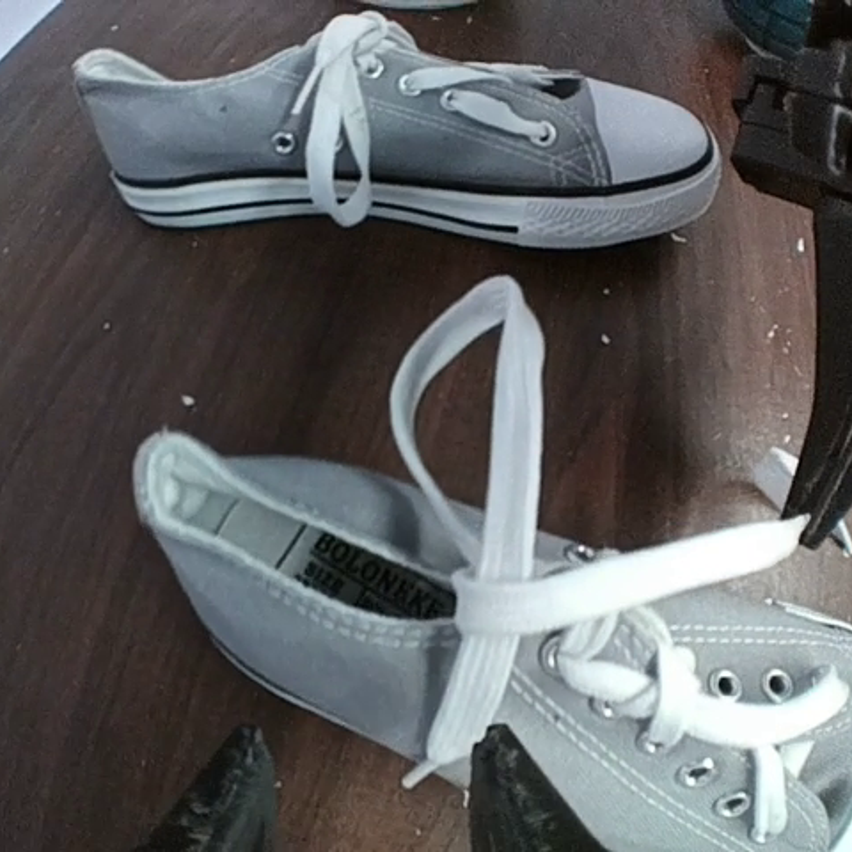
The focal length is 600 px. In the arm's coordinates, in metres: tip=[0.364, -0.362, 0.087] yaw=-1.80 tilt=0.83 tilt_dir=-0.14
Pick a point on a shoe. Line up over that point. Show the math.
Shoe: pixel (355, 125)
Going straight down, the gripper lands at: (385, 736)
Gap right in the picture ~ -0.008 m
Gap up in the picture ~ 0.179 m
Picture right, in the arm's axes = (cos(yaw), sin(yaw)) = (cos(-1.80), sin(-1.80)) = (-0.227, -0.974)
Picture up, in the arm's axes = (-sin(yaw), cos(yaw)) = (0.974, -0.227)
Move = gap right * picture right + gap up * picture up = -0.008 * (-0.227, -0.974) + 0.179 * (0.974, -0.227) = (0.176, -0.033) m
Goal = tip + move = (0.364, -0.362) + (0.176, -0.033) = (0.540, -0.395) m
Length of the move = sqrt(0.176**2 + (-0.033)**2) = 0.179 m
Lined up before the move (within 0.02 m)? 0.179 >= 0.02, so no
